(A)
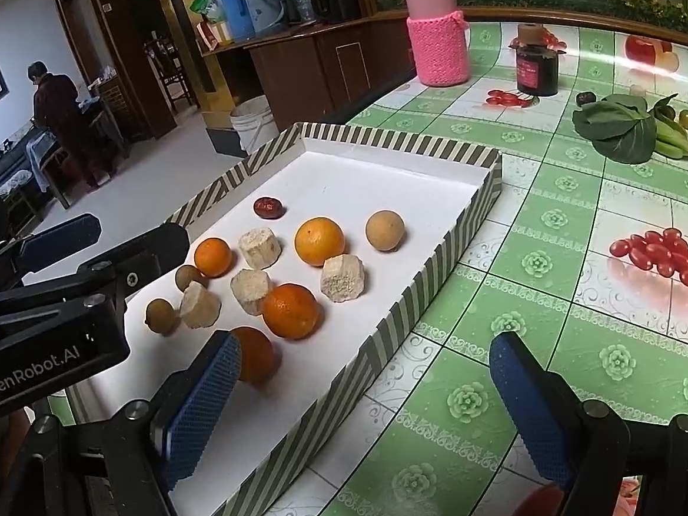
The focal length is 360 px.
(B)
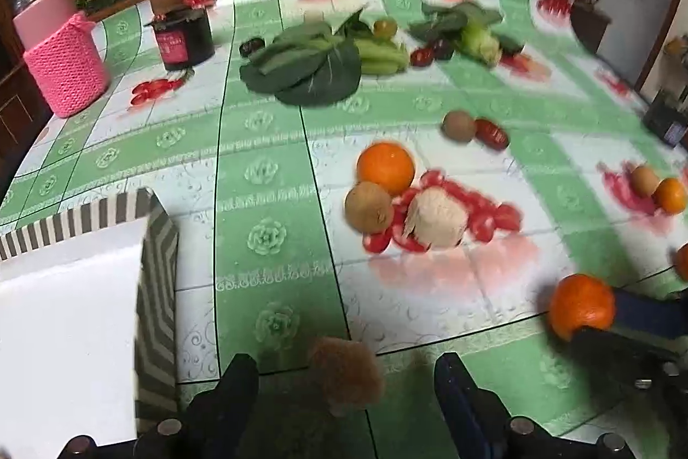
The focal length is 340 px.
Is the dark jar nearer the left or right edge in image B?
left
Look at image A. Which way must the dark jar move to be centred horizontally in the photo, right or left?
left
